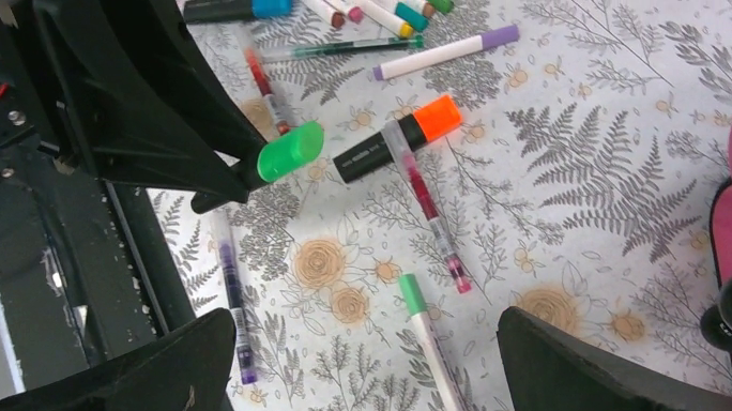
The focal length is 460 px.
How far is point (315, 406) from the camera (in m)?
0.340
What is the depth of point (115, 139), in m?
0.232
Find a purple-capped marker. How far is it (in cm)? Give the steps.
Location: (504, 35)
Endpoints: (374, 74), (518, 31)
Size in the image = √((518 - 374)² + (74 - 31)²) = 150 px
Real size ≈ 12.4 cm
Depth = focal length · real size / size in the image = 460 · 12.4 / 150 = 38.0 cm
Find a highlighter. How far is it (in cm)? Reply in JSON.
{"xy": [428, 124], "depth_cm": 36.3}
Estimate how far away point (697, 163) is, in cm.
33.6
